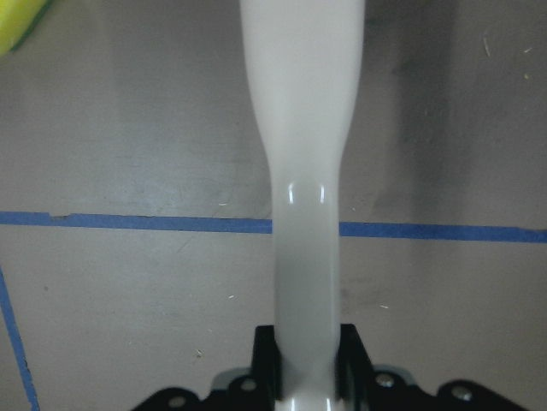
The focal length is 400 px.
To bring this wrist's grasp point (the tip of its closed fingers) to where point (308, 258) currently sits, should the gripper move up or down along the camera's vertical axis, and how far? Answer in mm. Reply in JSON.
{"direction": "up", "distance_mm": 40}

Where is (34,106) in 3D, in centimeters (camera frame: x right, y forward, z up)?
(-15.1, 24.9, 6.3)

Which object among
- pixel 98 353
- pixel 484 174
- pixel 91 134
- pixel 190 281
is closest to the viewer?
pixel 484 174

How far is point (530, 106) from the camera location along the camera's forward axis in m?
0.21

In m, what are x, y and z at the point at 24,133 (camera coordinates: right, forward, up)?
(-0.162, 0.256, 0.048)

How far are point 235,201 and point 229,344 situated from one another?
0.11 meters

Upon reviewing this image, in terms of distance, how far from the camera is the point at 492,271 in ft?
0.82

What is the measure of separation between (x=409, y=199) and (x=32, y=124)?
9.53 inches

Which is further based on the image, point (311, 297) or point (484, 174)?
point (484, 174)

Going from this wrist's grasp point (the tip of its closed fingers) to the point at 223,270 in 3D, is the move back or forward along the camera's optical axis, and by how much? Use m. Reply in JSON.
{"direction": "forward", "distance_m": 0.113}

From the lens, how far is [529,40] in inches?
8.05

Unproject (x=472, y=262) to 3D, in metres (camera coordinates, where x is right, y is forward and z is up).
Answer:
(0.125, 0.251, -0.035)

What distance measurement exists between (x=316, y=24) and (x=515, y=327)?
243mm

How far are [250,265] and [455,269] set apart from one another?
13.3 cm

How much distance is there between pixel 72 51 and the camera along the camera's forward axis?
9.23 inches

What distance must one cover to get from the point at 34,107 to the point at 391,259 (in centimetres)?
24.7

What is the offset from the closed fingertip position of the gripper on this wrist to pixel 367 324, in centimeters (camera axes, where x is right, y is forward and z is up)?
(5.2, 11.5, -2.3)

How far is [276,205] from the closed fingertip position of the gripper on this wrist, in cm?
6.4

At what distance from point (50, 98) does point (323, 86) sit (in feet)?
0.64

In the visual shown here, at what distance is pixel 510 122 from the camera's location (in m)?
0.22

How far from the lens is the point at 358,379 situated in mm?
121

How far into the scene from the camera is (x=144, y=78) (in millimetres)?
235

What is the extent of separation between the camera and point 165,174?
0.835 ft

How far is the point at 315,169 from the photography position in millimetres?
132

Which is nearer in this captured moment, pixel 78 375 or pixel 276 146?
pixel 276 146

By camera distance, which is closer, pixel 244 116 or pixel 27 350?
pixel 244 116

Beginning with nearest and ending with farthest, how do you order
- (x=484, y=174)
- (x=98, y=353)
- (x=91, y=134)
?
(x=484, y=174)
(x=91, y=134)
(x=98, y=353)
